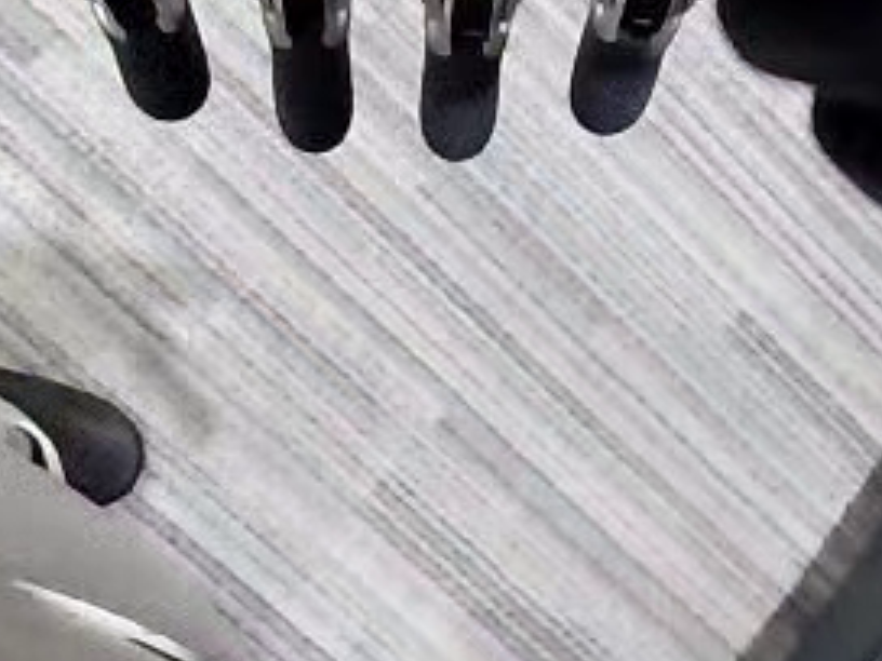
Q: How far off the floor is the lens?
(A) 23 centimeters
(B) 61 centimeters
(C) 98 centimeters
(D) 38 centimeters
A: (B)
